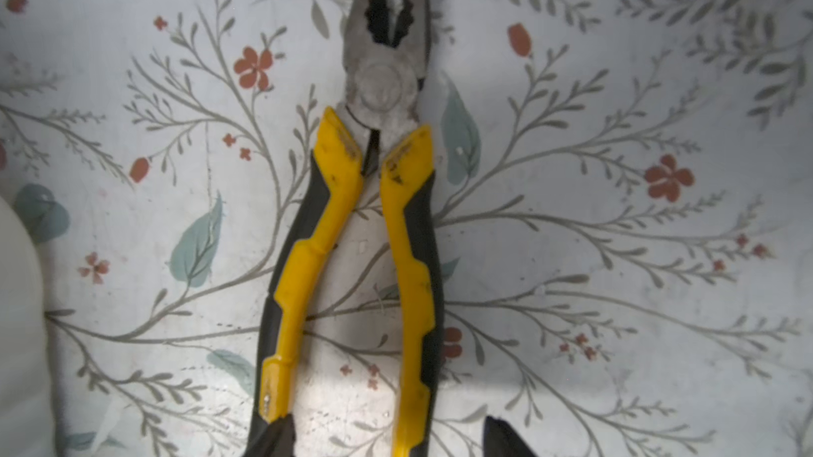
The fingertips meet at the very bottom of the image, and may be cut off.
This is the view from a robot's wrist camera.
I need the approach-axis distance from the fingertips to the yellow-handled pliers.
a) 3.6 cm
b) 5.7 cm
a
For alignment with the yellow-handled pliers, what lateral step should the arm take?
Left: 0.7 cm
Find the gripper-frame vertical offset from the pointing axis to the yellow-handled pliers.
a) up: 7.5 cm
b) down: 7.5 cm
a
